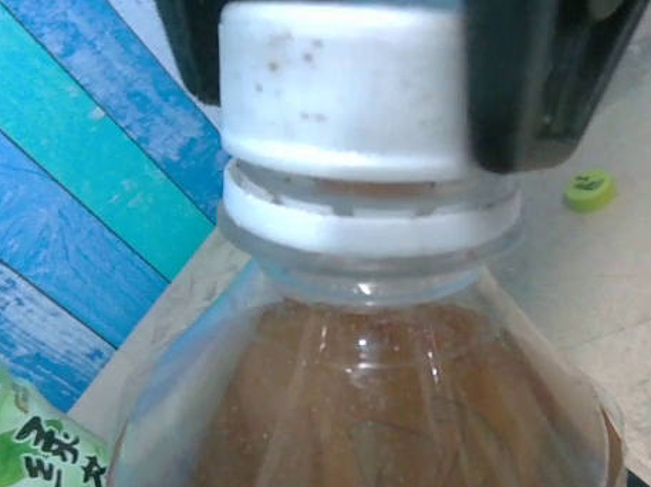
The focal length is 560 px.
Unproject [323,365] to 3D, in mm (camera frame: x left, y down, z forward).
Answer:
(0, 14, 66)

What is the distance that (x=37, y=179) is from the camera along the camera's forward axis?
1.943ft

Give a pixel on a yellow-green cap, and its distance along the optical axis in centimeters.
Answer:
(587, 189), 34.4 centimeters

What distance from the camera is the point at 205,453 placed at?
2.57 inches

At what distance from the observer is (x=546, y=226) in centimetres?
35.7

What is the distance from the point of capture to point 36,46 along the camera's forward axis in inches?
23.68

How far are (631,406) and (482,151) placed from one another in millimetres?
236

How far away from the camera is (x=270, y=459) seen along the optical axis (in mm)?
62

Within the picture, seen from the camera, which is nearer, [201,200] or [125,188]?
[125,188]

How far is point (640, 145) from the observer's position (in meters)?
0.36

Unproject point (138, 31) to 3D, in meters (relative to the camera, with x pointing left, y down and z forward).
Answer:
(0.216, -0.247, 0.676)

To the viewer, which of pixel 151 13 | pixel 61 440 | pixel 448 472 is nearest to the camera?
pixel 448 472

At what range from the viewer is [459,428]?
0.06 m

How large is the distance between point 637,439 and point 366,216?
9.05 inches

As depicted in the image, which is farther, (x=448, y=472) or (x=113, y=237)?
(x=113, y=237)

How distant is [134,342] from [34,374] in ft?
0.31

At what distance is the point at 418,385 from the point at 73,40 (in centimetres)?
67.1

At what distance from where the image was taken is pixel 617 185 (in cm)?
34.5
